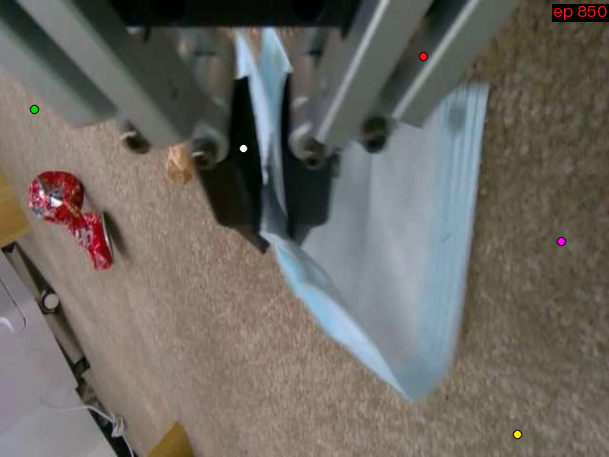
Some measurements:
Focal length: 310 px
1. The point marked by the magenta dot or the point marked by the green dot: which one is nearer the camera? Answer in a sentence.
That would be the point marked by the magenta dot.
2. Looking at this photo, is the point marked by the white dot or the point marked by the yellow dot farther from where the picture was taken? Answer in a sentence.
The point marked by the yellow dot, it's more distant.
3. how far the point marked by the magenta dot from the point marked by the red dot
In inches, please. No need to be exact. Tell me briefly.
approx 3 in
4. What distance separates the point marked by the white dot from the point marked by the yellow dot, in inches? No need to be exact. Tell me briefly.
Roughly 6 in.
